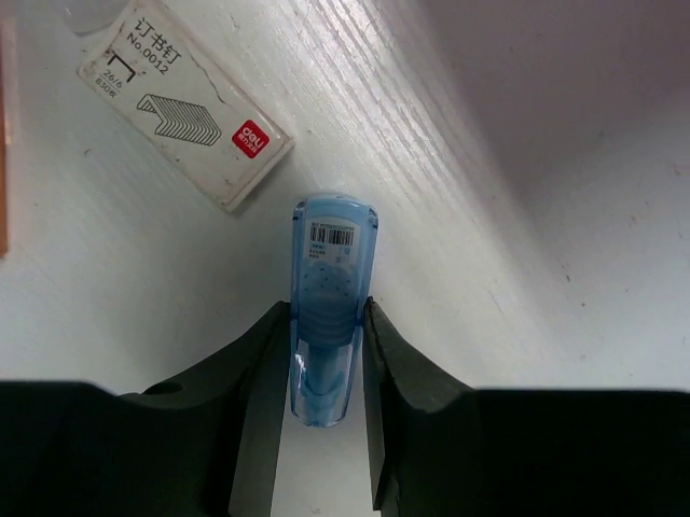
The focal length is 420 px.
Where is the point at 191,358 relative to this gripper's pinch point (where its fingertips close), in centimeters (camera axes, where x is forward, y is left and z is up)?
(1.0, 5.2, -1.9)

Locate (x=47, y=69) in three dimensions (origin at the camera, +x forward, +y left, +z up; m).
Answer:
(0.127, 0.090, 0.059)

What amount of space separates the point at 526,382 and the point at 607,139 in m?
0.098

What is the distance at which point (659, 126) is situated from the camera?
14.4cm

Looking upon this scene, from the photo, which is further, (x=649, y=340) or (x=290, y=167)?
(x=649, y=340)

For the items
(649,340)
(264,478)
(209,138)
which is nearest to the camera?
(264,478)

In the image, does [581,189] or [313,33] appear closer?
[313,33]

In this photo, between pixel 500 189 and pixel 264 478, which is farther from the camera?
pixel 500 189

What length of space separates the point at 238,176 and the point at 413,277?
7.1 cm

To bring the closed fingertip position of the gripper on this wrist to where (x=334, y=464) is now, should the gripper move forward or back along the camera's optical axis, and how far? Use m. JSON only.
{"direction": "forward", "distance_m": 0.030}

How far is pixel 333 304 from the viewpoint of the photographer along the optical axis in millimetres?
134

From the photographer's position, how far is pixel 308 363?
143 millimetres

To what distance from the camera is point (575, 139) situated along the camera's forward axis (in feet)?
0.471

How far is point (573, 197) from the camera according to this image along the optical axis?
5.90 inches

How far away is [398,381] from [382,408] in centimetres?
1.6

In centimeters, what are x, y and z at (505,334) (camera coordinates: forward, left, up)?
(16.5, -6.3, -2.7)

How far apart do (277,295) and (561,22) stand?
0.426ft

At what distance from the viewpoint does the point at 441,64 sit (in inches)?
5.26

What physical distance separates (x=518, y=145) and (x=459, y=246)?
0.129ft

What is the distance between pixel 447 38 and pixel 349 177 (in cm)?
5.3

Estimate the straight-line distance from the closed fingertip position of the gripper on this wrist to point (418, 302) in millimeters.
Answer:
35

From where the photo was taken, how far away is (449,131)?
0.460ft

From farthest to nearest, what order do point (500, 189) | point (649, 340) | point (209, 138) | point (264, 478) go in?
1. point (649, 340)
2. point (500, 189)
3. point (209, 138)
4. point (264, 478)

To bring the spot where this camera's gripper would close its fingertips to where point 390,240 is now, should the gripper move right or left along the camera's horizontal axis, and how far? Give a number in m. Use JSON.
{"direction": "right", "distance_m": 0.022}

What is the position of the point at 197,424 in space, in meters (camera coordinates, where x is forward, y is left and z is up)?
(0.051, 0.018, -0.020)

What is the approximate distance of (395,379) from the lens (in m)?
0.081

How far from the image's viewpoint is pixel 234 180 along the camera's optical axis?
0.126 m
